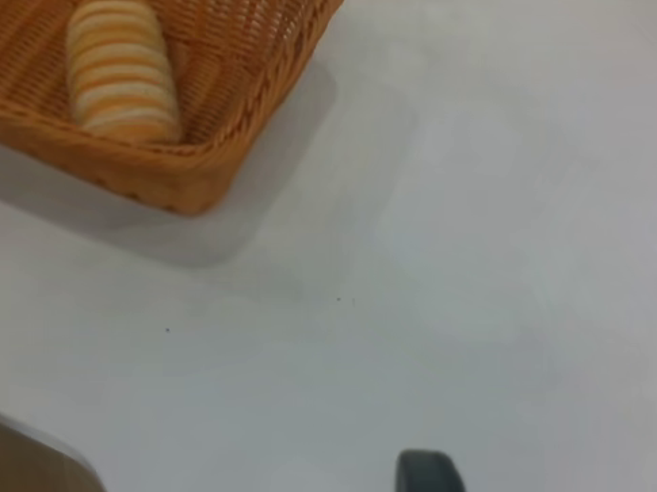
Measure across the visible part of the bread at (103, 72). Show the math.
True size ~ 6.4 cm
Edges: (67, 77), (169, 64)
Size in pixels = sqrt((169 - 67)**2 + (77 - 64)**2) = 103 px
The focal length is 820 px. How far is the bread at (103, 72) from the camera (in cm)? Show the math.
Depth = focal length * true size / size in pixels = 820 * 6.4 / 103 = 51.0 cm
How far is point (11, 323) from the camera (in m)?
0.47
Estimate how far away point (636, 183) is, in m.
0.55
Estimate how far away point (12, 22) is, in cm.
57.6
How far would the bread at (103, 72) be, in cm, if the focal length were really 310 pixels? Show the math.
Depth = focal length * true size / size in pixels = 310 * 6.4 / 103 = 19.3 cm
